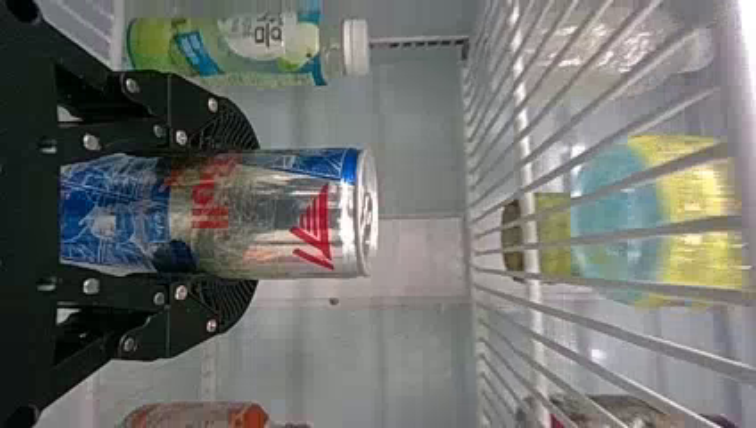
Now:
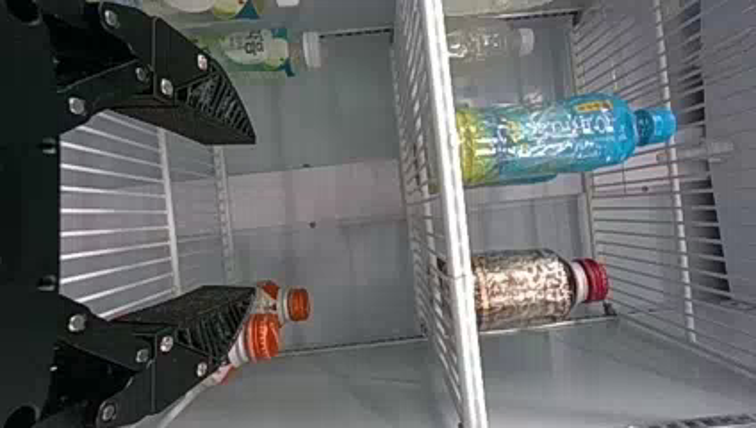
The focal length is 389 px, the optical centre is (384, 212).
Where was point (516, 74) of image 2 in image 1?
[635, 110]
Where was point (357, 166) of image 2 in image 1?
[404, 223]
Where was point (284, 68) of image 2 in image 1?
[310, 70]
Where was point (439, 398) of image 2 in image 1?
out of view
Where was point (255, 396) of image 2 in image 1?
out of view
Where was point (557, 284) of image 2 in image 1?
out of view
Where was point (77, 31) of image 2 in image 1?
on the gripper
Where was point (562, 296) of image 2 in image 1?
out of view
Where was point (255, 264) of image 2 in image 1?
[248, 350]
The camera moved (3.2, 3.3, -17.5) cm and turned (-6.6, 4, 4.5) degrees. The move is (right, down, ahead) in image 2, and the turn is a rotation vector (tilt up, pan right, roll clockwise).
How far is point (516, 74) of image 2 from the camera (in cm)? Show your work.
In image 1: (635, 110)
Lens distortion: small
Without the rotation = (635, 110) rotated by (6.6, -4, -4.5) degrees = (597, 47)
Parallax in x = 597 − 516 = 81 px
Pixels from centre = 597 − 384 = 213 px
Depth = (focal length × move right − pixels from centre × move ahead) ÷ parallax = (389 × 3.2 − 213 × (-17.5)) ÷ 81 = (1244.8 − (-3727.5)) ÷ 81 = 4972.3 ÷ 81 = 61.4 cm
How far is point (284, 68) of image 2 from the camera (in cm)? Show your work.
In image 1: (310, 70)
Lens distortion: small
Without the rotation = (310, 70) rotated by (6.6, -4, -4.5) degrees = (263, 22)
Parallax in y = 22 − 68 = -46 px
Pixels from centre = 22 − 212 = -190 px
Depth = (focal length × move down − pixels from centre × move ahead) ÷ parallax = (389 × 3.3 − (-190) × (-17.5)) ÷ (-46) = (1283.7 − 3325) ÷ (-46) = -2041.3 ÷ (-46) = 44.4 cm
